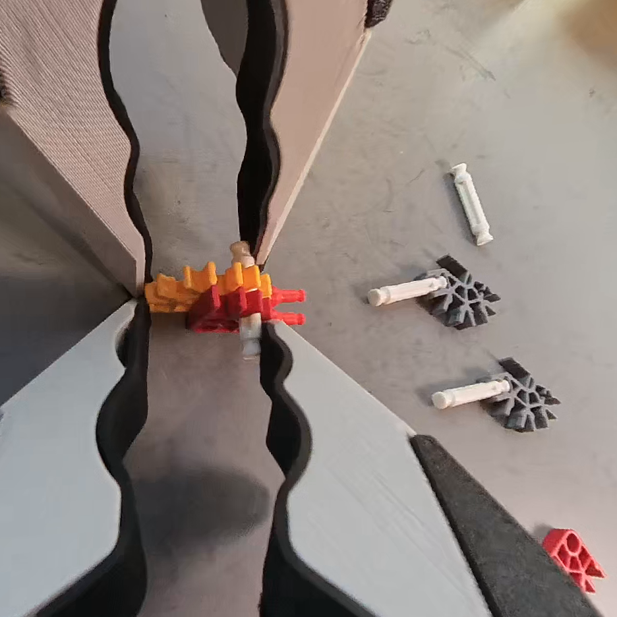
Kindly provide the distance between pixel (191, 116) and pixel (428, 369).
A: 257mm B: 120mm C: 26mm D: 56mm
B: 120mm
the camera and pixel (28, 27) less than 200mm apart?
A: Yes B: No
A: Yes
camera to pixel (542, 11) longer than camera to pixel (428, 369)?
A: Yes B: No
A: Yes
Need depth of pixel (9, 512) from the camera.
A: 67mm B: 34mm
A: 67mm
From the camera, how far is pixel (535, 240)?
A: 77mm B: 141mm C: 42mm D: 259mm
D: 259mm
